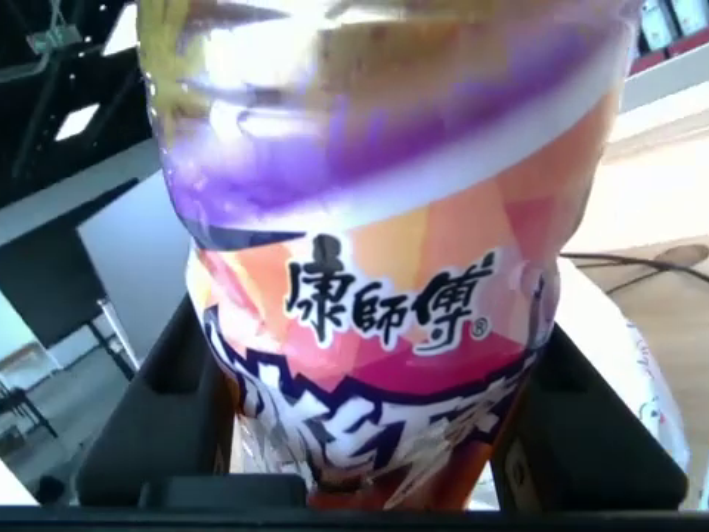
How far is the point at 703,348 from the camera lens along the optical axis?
0.429 meters

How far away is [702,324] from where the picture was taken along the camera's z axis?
1.490 feet

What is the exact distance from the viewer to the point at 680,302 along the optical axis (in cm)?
49.3

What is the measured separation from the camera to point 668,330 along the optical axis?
46.7 centimetres

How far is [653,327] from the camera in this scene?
47.9 cm

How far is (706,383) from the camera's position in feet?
1.295

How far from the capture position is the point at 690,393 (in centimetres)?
39.4
